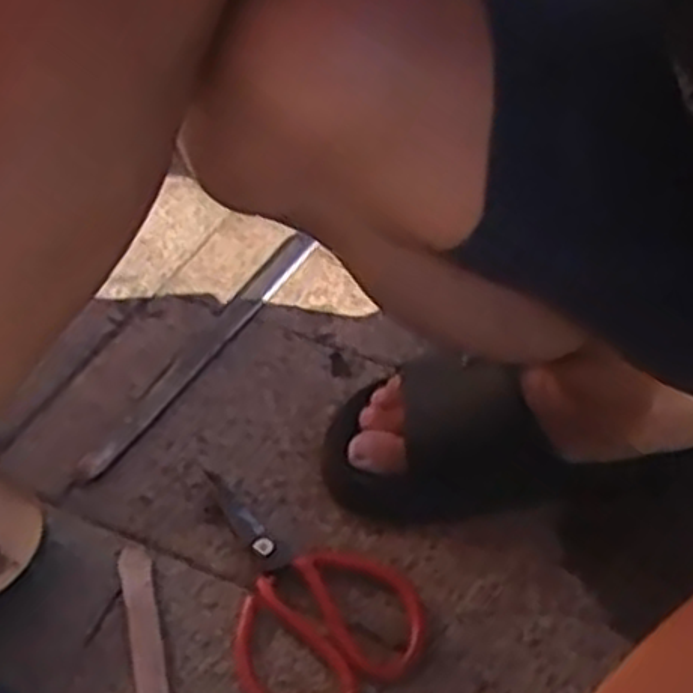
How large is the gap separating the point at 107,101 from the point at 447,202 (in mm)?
116

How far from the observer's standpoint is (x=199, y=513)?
0.652m

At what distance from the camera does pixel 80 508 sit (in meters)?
0.659

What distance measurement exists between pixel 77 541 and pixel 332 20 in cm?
43.0

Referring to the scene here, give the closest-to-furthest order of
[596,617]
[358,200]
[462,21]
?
[462,21]
[358,200]
[596,617]

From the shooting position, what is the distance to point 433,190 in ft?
1.116

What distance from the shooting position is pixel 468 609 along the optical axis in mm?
591

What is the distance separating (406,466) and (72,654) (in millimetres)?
224

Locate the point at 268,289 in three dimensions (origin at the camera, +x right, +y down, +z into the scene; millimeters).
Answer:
(-59, -43, 784)

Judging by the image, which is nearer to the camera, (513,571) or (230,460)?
(513,571)

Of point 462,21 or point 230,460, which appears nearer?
point 462,21

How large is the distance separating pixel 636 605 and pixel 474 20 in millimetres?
429

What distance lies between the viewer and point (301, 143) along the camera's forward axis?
1.089 feet

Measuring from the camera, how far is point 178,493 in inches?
26.16

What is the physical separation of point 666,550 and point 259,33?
455mm

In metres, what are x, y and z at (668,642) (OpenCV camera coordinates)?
(0.098, 0.090, 0.308)

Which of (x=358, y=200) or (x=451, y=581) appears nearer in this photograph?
(x=358, y=200)

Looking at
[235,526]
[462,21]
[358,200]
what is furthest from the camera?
[235,526]

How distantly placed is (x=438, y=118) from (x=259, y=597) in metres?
0.360

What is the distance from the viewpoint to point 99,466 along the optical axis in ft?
2.236

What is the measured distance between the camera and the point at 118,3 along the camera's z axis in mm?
277

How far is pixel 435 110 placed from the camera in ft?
1.067

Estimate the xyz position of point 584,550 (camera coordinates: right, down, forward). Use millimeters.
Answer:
(153, 132, 655)
